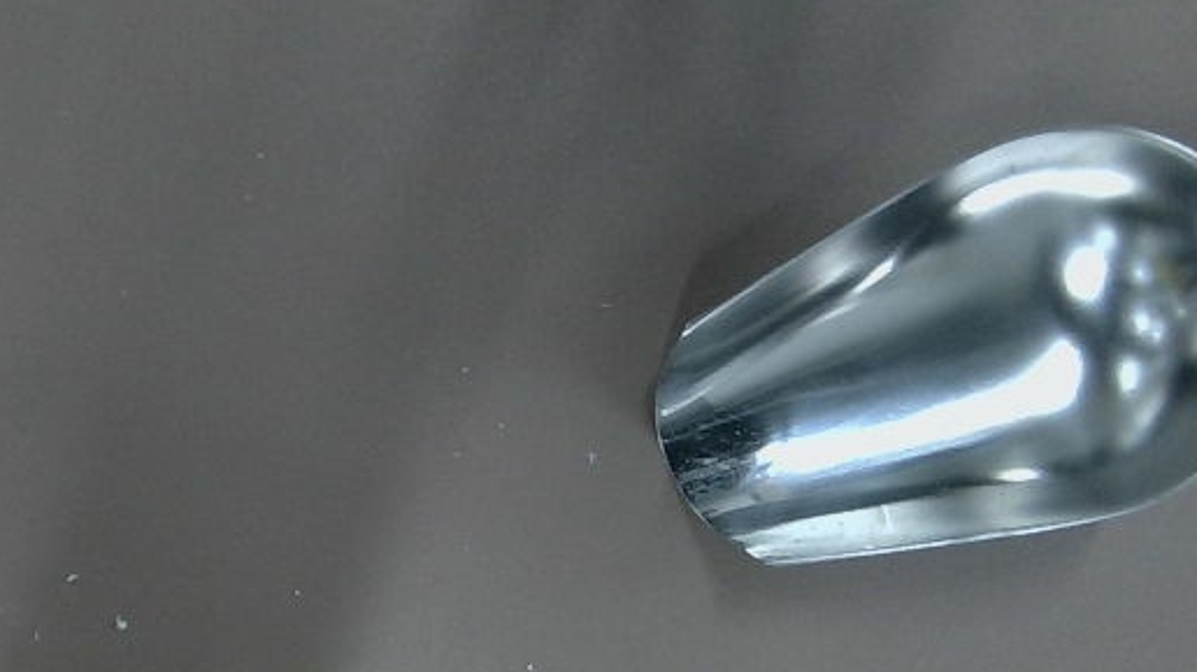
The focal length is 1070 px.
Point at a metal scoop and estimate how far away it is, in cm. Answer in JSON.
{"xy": [968, 370], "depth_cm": 28.5}
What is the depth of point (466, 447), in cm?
30.7
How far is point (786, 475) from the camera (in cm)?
29.6
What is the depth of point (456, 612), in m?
0.310
